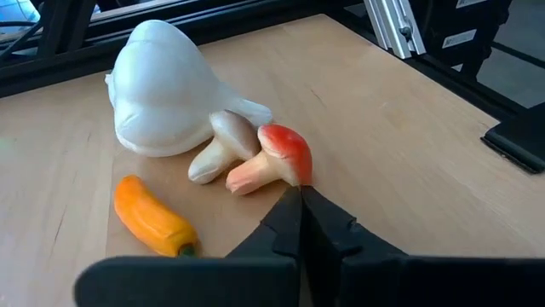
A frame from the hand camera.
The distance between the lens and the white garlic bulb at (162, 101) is 4.5 inches.
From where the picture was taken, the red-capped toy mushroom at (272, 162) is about 4.1 inches away.
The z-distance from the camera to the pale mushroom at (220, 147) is 4.5 inches.
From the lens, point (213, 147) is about 4.6 inches away.
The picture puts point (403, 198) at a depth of 4.2 inches.
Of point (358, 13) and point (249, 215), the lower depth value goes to point (249, 215).
